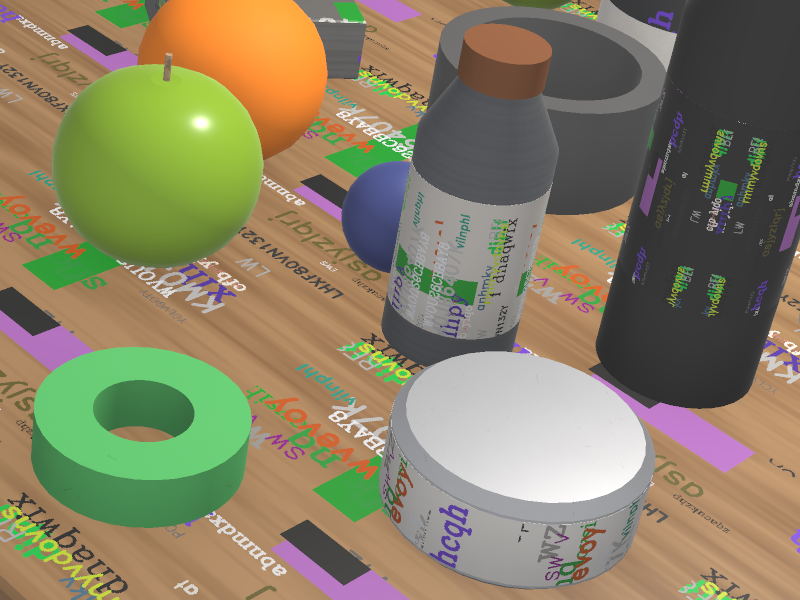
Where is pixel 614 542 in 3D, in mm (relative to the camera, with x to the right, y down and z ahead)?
(66, 75, 565)

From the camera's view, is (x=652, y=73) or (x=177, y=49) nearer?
(x=177, y=49)

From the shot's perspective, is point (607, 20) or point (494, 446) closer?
point (494, 446)

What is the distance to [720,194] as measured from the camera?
61.3 centimetres

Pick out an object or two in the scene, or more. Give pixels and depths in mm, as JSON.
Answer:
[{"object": "can", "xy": [515, 470], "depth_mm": 557}]

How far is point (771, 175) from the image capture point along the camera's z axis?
0.608 m

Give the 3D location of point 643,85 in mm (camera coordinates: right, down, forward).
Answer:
(102, -90, 766)

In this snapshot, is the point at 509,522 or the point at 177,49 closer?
the point at 509,522

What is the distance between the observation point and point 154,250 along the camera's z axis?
2.138ft

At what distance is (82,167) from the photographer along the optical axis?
642mm

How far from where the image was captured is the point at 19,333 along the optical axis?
24.97 inches

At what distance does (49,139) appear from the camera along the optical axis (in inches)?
29.43

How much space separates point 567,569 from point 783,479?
112mm

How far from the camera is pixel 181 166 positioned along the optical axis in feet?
2.092

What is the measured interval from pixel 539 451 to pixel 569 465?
10 millimetres

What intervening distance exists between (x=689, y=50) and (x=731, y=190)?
0.049 meters

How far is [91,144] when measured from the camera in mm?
641

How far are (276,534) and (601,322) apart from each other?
0.562ft
